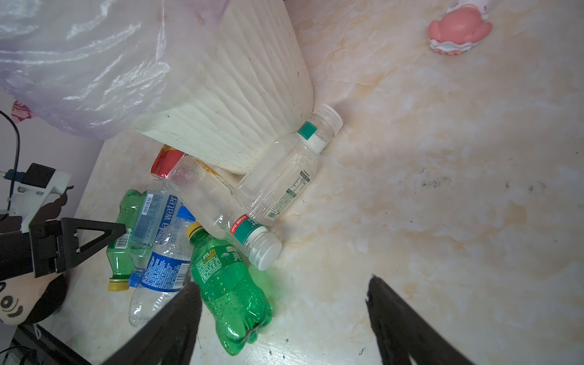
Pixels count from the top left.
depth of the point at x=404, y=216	22.6cm
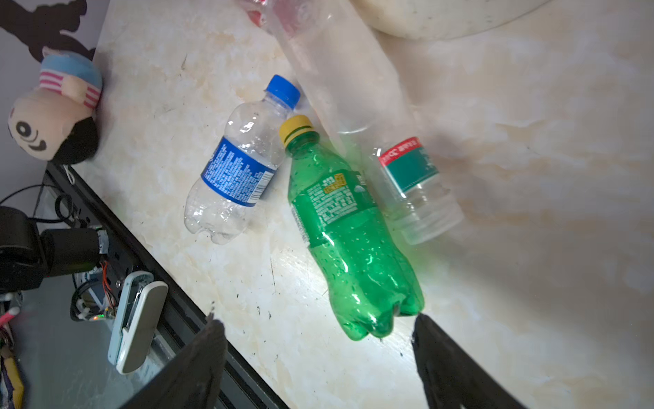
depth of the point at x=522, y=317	16.1cm
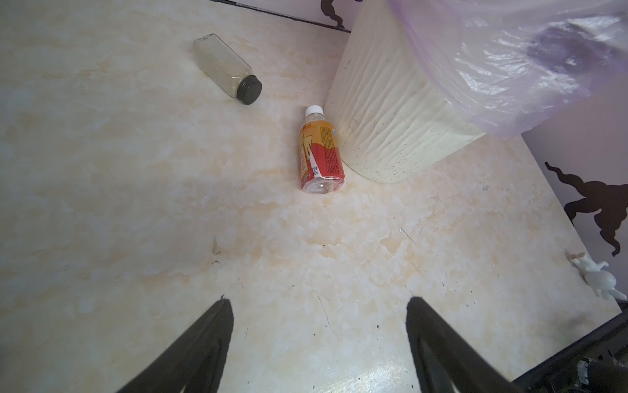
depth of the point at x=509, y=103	19.4cm
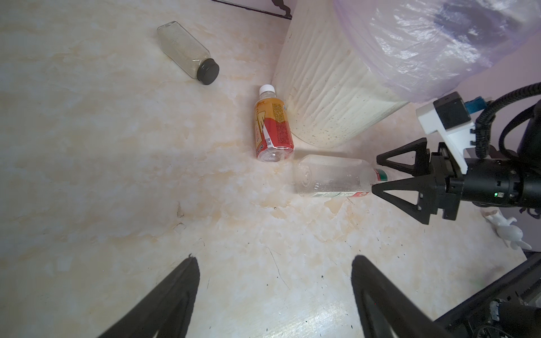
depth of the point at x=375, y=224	36.3cm
